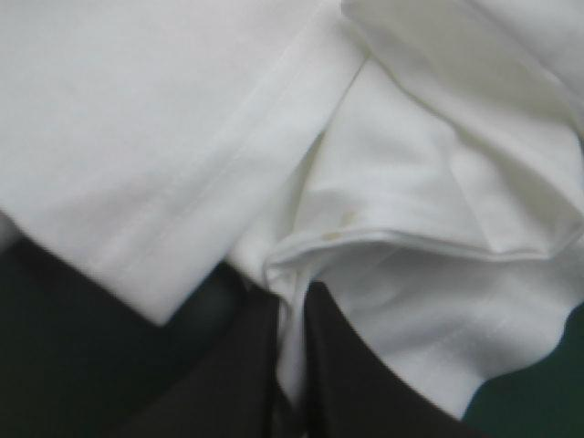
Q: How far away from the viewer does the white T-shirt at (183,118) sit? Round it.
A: 12 cm
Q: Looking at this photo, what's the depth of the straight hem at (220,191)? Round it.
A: 12 cm
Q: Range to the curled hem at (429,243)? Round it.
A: 12 cm
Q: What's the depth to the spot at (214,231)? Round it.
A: 11 cm
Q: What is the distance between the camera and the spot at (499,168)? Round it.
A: 14 cm
